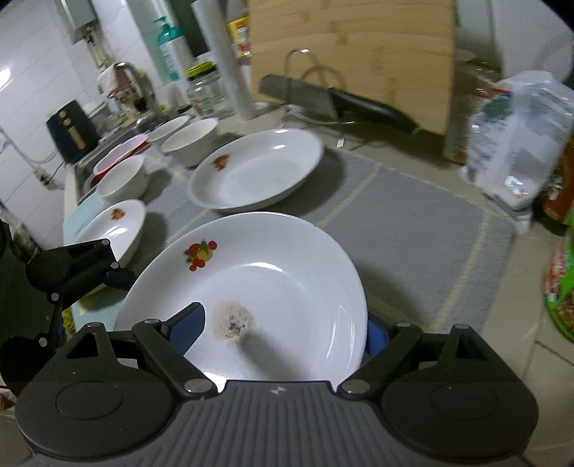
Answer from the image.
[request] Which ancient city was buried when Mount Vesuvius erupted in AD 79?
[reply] Pompeii
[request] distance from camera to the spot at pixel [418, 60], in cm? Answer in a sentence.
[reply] Seen from the camera, the spot at pixel [418, 60] lies at a depth of 21.3 centimeters.
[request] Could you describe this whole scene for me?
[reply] This is a kitchen counter seen from just behind a black gripper, with a large white plate in front of it. More white dishes sit on a grey mat and along the left, near a sink with a tap. At the back are a wooden board, a dark-handled utensil and some jars, with clear plastic packaging on the right.
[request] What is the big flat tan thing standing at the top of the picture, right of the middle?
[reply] It looks like a wooden cutting board.
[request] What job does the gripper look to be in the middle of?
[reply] It seems to be handling a white plate by a kitchen counter.
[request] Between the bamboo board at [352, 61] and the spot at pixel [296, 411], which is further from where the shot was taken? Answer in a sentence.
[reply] Of the spot at pixel [296, 411] and the bamboo board at [352, 61], the one farther from the camera is the bamboo board at [352, 61].
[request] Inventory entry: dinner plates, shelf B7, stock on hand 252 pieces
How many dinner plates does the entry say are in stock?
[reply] 252 pieces
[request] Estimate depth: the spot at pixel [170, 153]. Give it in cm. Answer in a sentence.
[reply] In camera coordinates, the spot at pixel [170, 153] has a depth of 40.5 centimeters.
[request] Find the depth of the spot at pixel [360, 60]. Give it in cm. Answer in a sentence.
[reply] Relative to the camera, the spot at pixel [360, 60] sits at a depth of 26.6 centimeters.
